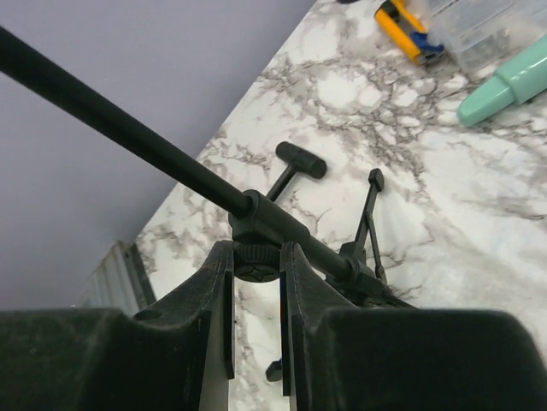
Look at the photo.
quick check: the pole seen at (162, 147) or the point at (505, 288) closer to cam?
The pole seen at (162, 147)
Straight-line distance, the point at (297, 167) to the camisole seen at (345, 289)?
I can't spot any camisole.
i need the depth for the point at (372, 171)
30.1 cm
